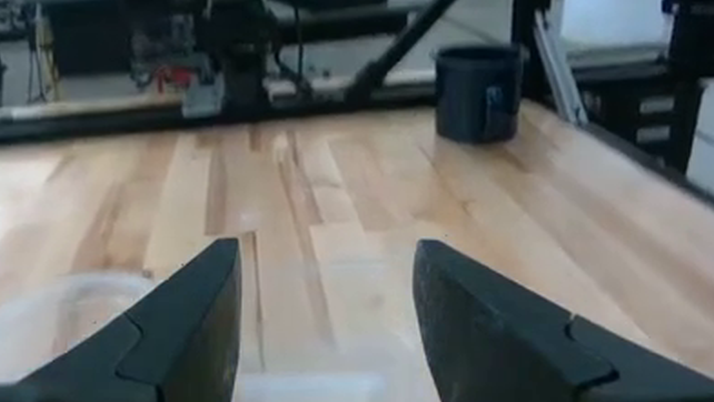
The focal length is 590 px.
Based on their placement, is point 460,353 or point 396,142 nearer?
point 460,353

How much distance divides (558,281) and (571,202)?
13.4 cm

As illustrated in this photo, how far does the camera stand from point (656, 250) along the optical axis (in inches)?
19.98

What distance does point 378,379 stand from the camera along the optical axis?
1.245 feet

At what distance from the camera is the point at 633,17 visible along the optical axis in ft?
11.562

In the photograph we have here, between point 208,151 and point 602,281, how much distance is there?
1.499 ft

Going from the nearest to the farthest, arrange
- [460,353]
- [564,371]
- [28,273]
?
[564,371]
[460,353]
[28,273]

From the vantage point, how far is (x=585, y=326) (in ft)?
0.254

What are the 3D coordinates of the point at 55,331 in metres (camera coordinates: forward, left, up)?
(0.391, 0.210, -0.092)

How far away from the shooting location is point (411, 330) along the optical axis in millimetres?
418

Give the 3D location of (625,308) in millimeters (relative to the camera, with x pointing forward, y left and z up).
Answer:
(440, -183, -73)

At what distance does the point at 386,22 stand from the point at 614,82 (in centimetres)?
45.6

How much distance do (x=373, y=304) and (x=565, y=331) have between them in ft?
1.212

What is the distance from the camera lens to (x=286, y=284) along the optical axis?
463 mm

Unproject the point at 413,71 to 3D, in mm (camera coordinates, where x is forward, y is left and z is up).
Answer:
(873, -80, 190)

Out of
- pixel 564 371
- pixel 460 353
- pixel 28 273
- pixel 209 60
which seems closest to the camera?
pixel 564 371

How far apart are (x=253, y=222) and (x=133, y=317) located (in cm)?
48.9

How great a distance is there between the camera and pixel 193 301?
7.8 centimetres

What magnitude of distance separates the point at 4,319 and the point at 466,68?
0.530m

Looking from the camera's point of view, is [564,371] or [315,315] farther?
[315,315]

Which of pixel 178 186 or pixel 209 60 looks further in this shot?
pixel 209 60

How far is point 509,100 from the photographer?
0.705 m

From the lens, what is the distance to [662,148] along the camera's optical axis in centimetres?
94.6
